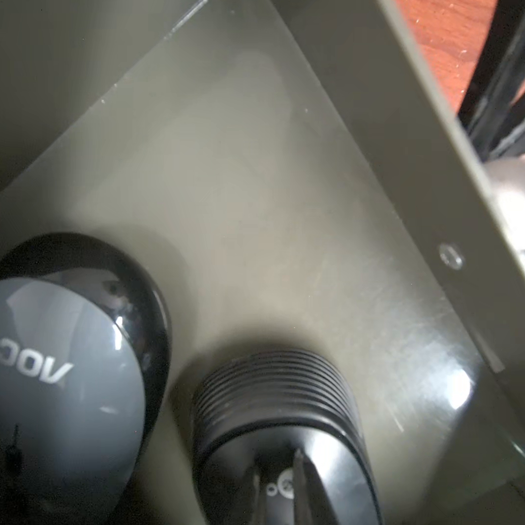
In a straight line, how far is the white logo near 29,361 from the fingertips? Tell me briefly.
About 77 mm from the white logo near 29,361.
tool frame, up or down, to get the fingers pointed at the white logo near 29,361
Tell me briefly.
Move up.
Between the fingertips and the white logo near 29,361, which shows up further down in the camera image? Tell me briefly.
In the camera image, the fingertips appear further down.
